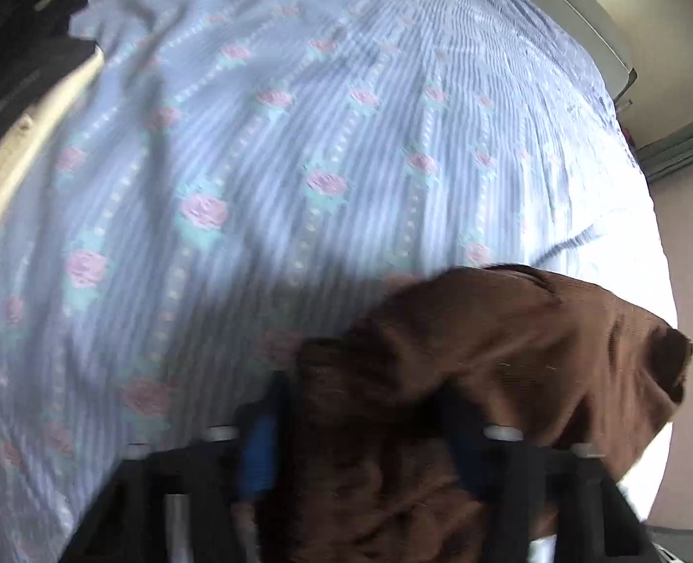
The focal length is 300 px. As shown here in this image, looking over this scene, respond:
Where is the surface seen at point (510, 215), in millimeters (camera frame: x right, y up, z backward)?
(113, 48, -183)

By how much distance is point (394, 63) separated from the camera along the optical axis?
0.629 feet

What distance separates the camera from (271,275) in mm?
121

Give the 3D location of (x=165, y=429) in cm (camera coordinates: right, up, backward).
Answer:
(-7.3, -5.7, -9.3)

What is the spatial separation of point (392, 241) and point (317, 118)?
3.23 inches

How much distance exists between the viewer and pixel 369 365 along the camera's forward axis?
0.093 metres

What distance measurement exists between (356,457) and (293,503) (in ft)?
0.088

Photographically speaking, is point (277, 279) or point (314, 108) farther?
point (314, 108)

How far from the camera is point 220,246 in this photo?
117mm

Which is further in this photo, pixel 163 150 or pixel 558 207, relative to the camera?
pixel 558 207

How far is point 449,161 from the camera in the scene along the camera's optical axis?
6.91 inches

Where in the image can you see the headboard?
(584,32)

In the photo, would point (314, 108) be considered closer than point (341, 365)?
No

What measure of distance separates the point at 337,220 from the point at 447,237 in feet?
0.206

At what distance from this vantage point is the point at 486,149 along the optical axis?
19.5cm

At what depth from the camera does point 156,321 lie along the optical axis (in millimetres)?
102

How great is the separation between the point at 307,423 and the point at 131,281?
8.9 cm

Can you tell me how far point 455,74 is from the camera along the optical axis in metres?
0.218
